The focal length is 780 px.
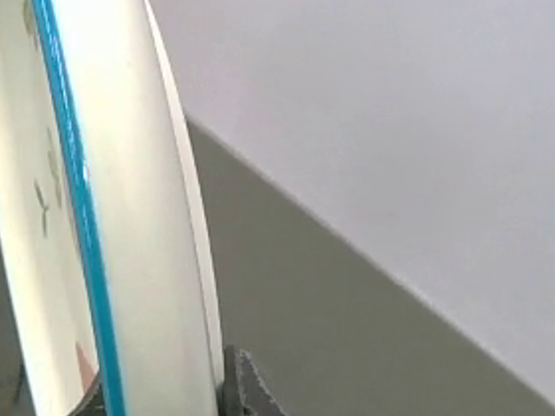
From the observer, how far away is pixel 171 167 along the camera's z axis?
0.279ft

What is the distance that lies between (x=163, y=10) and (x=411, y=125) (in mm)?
182

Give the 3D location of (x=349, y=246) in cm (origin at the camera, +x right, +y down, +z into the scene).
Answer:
(4.7, 2.6, 52.3)

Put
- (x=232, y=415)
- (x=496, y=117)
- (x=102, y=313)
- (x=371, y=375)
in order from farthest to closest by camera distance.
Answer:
(x=371, y=375) > (x=496, y=117) > (x=232, y=415) > (x=102, y=313)

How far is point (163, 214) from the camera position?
3.24 inches

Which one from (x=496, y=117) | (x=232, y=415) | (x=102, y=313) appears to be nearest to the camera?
(x=102, y=313)

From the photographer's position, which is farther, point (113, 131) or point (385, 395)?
point (385, 395)

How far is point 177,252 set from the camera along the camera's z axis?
0.083 m

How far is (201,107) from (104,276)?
46.8 cm

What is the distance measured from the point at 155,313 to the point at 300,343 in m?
0.388

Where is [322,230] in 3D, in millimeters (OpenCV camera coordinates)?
(29, 16, 523)

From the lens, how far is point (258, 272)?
484 millimetres

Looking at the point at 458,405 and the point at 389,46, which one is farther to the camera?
the point at 458,405

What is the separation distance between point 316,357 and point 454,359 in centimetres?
9.6

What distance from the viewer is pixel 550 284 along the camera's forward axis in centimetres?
46.4

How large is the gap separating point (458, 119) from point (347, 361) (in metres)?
0.153

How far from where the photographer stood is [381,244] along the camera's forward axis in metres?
0.516

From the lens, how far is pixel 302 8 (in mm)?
460

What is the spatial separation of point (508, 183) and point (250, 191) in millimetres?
166

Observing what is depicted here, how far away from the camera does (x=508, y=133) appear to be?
43.1cm

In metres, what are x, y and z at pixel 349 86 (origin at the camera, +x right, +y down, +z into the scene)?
(0.042, -0.071, 0.468)

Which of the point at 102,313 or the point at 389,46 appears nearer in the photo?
the point at 102,313

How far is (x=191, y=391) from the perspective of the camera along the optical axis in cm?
8.2
